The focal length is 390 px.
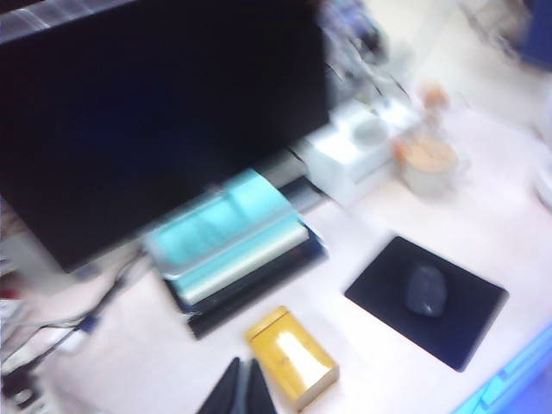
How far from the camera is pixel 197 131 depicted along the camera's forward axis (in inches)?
22.67

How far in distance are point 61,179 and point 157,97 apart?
6.34 inches

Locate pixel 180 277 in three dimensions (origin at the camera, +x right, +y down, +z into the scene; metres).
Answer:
(-0.172, 0.116, 0.655)

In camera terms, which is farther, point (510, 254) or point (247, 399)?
point (510, 254)

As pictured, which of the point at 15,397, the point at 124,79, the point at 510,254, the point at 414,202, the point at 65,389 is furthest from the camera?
the point at 414,202

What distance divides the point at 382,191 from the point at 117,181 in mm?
566

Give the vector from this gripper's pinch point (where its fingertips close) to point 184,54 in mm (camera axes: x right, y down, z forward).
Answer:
(-116, -232, 403)

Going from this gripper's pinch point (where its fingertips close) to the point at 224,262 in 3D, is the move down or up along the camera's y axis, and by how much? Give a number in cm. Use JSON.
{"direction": "down", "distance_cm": 5.8}

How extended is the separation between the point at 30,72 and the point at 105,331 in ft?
1.590

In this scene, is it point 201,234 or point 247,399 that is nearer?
point 247,399

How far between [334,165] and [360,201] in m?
0.122

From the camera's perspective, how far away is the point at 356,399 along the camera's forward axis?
1.926 ft

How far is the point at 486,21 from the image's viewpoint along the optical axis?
10.053 ft

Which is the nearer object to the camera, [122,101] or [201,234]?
[122,101]

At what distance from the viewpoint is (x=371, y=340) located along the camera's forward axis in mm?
648

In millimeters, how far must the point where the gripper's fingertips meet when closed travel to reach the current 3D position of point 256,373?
7

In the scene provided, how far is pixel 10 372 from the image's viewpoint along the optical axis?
1.977 feet

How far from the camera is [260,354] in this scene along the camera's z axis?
59.1 cm

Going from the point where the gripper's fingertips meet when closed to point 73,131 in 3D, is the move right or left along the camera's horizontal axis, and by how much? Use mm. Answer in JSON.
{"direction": "left", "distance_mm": 245}

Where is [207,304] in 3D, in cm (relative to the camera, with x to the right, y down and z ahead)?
(-13.1, 16.7, 67.7)

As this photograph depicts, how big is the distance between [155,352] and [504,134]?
0.927m

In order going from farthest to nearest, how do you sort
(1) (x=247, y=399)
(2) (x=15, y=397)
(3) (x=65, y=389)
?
1. (3) (x=65, y=389)
2. (2) (x=15, y=397)
3. (1) (x=247, y=399)

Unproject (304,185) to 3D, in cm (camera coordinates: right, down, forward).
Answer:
(4.9, -5.5, 92.6)

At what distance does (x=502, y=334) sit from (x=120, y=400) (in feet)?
2.035

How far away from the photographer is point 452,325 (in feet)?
2.123

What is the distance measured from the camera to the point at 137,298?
0.767 meters

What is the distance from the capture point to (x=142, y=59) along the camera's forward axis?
47.4 centimetres
